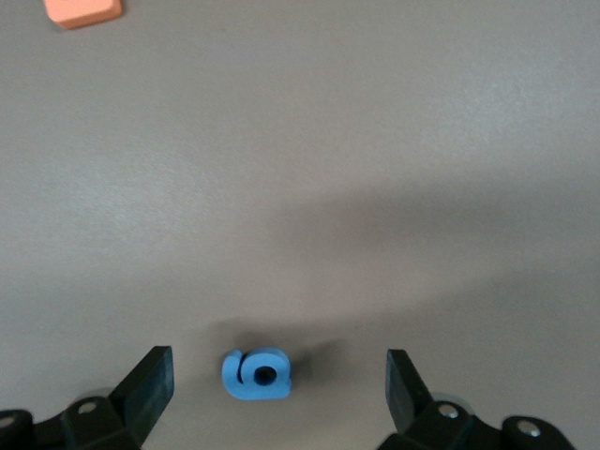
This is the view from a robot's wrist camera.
The in-plane displacement between the gripper axis and the blue letter at (256,375) amounts to 0.013 meters left and 0.012 meters down.
The gripper's remaining advance to be level with the blue letter at (256,375) is 0.015 meters.
